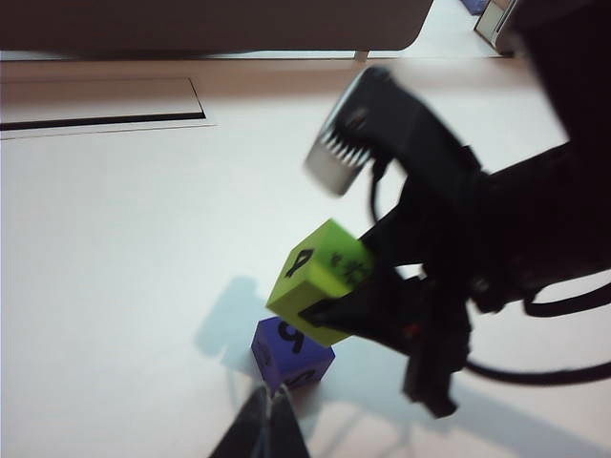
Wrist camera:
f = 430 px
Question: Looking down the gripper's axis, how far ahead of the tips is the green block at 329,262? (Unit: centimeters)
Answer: 15.7cm

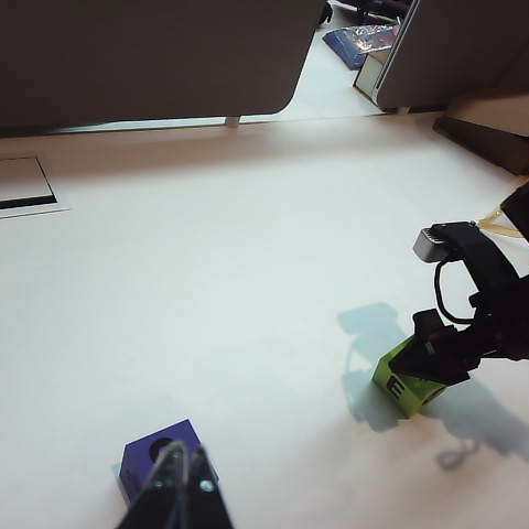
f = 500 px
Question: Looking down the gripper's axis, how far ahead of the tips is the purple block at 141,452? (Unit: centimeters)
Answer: 18.2cm

